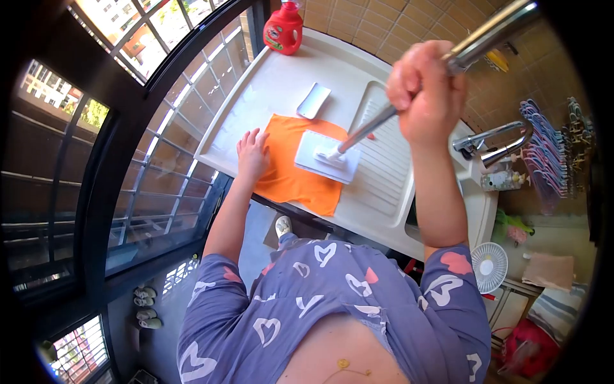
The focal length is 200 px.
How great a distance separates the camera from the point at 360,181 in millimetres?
599

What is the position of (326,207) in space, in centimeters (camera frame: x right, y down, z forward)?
(6.6, 3.0, 55.5)

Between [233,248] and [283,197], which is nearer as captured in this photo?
[233,248]

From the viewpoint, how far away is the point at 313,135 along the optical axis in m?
0.479

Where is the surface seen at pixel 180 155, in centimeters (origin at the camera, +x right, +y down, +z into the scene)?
(-110.4, -37.9, 149.4)

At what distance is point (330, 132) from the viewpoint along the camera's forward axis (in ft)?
1.881

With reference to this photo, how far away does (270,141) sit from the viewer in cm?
54.6

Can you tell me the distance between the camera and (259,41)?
0.655 m

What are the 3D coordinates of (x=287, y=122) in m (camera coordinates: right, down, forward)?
(-0.047, -0.232, 0.577)

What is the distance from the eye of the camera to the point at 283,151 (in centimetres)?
55.5

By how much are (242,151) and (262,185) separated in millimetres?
114

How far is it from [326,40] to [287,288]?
785mm

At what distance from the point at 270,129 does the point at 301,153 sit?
5.71 inches

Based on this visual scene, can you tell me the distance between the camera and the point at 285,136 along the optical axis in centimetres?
55.4

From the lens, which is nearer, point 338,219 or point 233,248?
point 233,248

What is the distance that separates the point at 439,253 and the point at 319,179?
1.299 feet

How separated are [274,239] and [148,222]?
0.847 m

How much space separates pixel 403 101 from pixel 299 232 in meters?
1.416

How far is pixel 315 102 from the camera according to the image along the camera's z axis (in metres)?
0.548

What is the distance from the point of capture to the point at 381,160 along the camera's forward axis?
60.8cm
